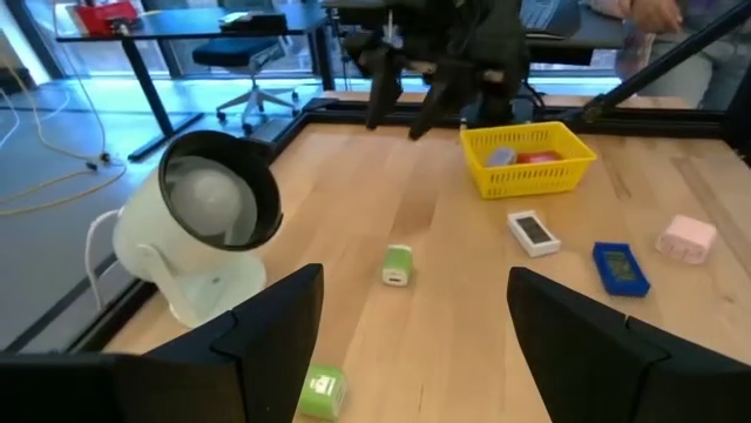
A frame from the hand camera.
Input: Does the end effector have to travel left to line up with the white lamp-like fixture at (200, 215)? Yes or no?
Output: Yes
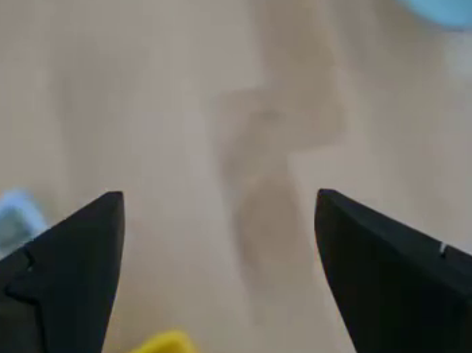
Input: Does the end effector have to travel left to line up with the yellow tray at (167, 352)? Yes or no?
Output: Yes
